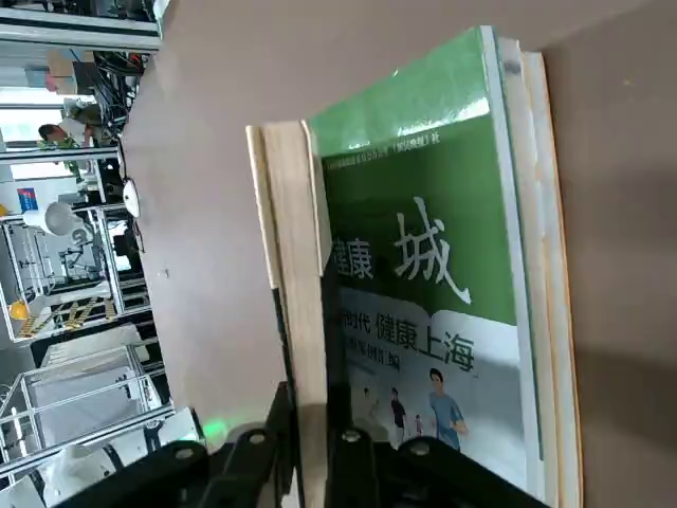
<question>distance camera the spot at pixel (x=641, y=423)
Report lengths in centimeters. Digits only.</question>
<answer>16.8</answer>
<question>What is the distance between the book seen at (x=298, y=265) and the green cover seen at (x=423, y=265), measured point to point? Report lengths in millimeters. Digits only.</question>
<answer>97</answer>
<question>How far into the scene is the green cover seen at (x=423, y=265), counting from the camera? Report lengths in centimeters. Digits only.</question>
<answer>20.2</answer>
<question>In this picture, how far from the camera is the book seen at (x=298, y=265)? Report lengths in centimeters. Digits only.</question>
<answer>12.0</answer>
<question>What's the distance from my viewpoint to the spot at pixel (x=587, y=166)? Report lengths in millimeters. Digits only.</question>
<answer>167</answer>
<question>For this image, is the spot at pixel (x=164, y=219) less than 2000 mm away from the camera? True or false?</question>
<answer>True.</answer>
